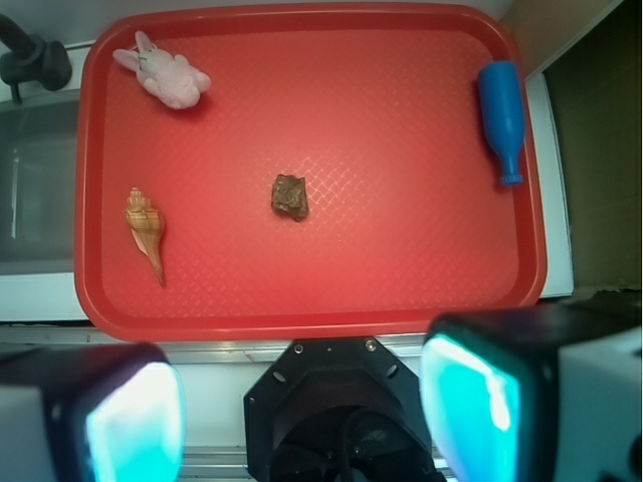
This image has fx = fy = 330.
measured depth of the tray located at <301, 311> = 11 inches
the rock located at <289, 196> camera range = 11 inches
camera range to pixel <417, 32> = 12 inches
camera-to-pixel <64, 148> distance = 12 inches
pixel <315, 155> camera distance = 12 inches
pixel <262, 267> distance from viewpoint = 12 inches
pixel <165, 233> camera range = 12 inches
pixel <298, 236> depth estimate = 12 inches
